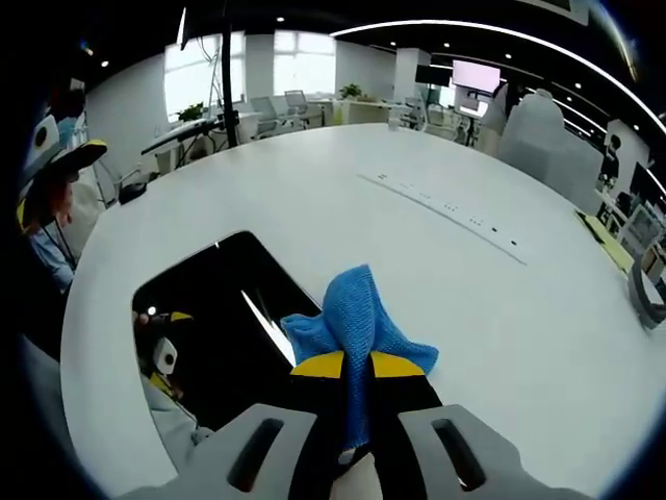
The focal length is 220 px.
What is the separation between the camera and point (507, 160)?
0.646 metres

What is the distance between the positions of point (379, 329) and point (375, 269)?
3.22 inches

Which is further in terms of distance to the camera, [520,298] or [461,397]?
[520,298]

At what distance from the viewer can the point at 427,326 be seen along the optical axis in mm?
151

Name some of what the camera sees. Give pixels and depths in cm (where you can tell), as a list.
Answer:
- cloth [353,313]: 11.8 cm
- table [500,313]: 15.6 cm
- mirror [224,302]

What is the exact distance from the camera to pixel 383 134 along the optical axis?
26.34 inches

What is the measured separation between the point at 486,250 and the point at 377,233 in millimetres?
132

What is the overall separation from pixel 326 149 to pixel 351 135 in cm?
18.8

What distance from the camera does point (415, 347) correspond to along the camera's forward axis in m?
0.112

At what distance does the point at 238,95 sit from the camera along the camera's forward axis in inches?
121.31

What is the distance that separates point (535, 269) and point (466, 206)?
14.3 cm

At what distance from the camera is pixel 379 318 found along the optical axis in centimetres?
12.3

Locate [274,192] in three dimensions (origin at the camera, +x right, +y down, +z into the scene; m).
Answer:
(-0.106, -0.093, 0.304)

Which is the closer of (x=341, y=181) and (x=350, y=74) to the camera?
(x=341, y=181)

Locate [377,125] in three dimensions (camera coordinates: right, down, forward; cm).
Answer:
(13.7, -57.4, 84.8)

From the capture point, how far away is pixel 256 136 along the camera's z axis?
227.7 cm

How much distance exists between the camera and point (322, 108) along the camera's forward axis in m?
3.660

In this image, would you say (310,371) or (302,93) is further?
(302,93)
